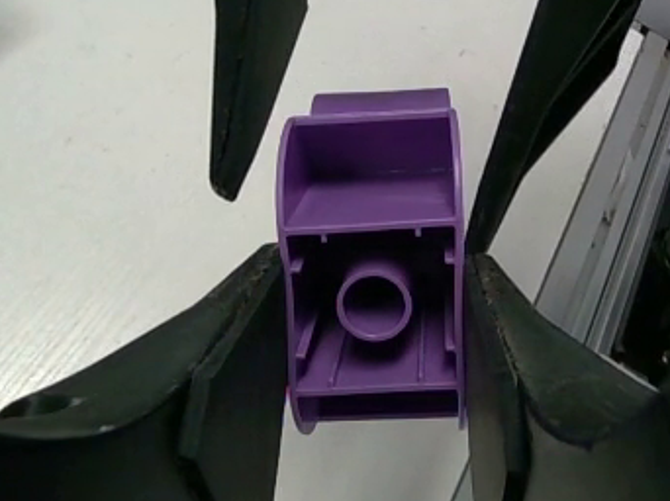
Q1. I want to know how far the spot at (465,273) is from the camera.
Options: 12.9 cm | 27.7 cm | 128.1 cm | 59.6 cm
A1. 12.9 cm

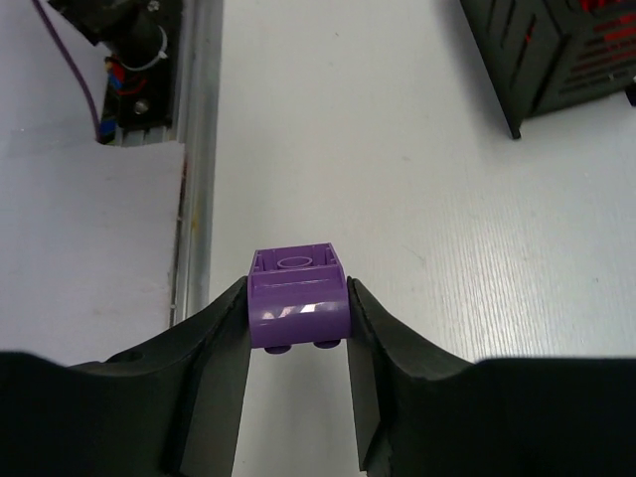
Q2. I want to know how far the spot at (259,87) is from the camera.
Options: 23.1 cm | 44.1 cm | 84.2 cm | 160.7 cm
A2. 44.1 cm

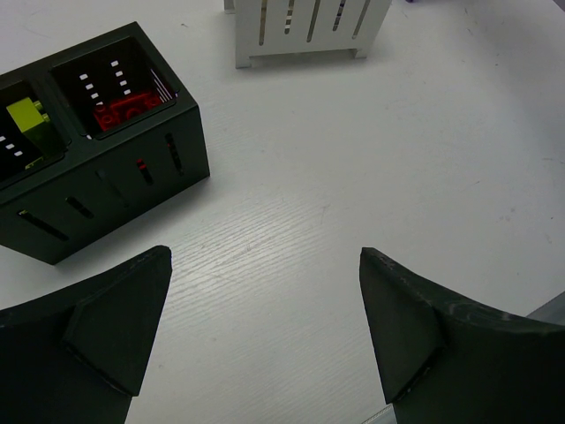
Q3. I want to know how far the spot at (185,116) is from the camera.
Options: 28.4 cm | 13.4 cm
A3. 28.4 cm

